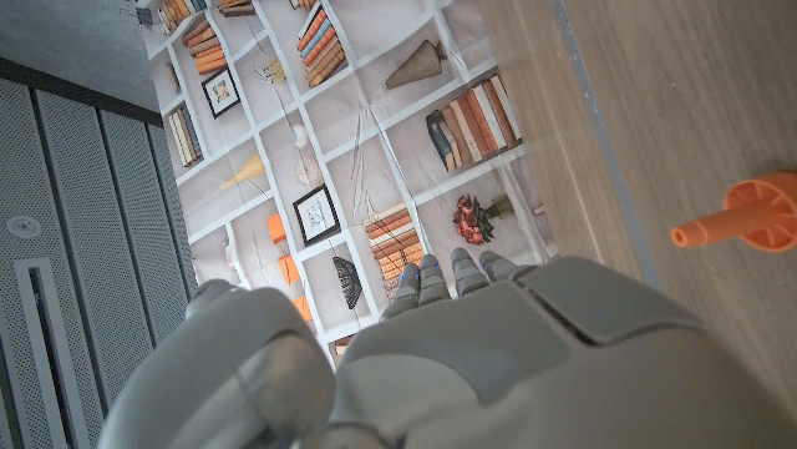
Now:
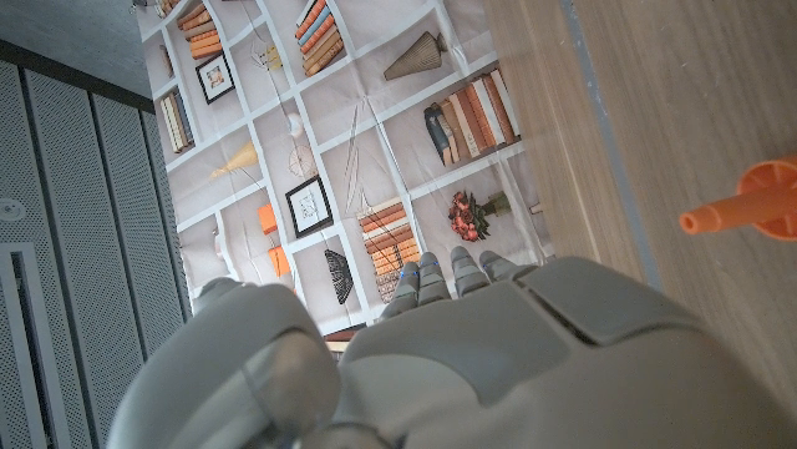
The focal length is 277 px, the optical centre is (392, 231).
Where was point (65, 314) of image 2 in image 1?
[82, 326]
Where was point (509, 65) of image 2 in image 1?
[508, 71]
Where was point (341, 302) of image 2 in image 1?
[351, 307]
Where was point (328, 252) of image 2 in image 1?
[336, 259]
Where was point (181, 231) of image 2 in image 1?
[193, 242]
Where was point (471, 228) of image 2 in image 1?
[476, 232]
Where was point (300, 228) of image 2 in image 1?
[308, 237]
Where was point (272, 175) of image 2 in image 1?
[279, 185]
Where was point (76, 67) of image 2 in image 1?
[84, 85]
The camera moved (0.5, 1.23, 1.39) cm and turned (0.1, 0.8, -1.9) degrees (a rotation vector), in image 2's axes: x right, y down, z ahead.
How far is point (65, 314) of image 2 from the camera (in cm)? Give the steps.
In image 1: (82, 326)
Lens distortion: small
Corrected for the turn = (82, 326) rotated by (-0.1, -0.8, 1.9) degrees = (70, 318)
Shift in x = 70 − 65 = 5 px, too small to triangulate
Depth by eye ≈ 98.5 cm
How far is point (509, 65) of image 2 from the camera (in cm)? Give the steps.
In image 1: (508, 71)
Lens distortion: small, but non-square pixels can throw off triangulation
Depth by eye ≈ 48.8 cm
